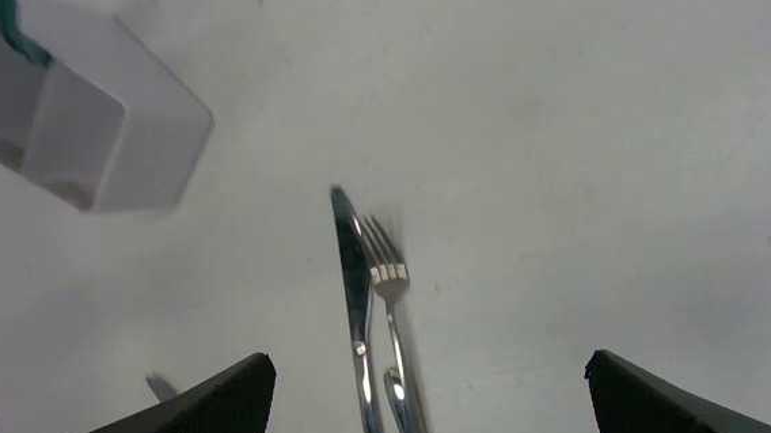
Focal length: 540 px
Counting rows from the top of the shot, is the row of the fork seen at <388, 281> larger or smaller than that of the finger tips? Smaller
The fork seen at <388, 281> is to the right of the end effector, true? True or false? False
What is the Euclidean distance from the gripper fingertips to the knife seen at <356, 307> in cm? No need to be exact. 23cm
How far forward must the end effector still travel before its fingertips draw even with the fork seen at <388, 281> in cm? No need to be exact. 15cm
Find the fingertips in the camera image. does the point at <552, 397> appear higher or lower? Lower
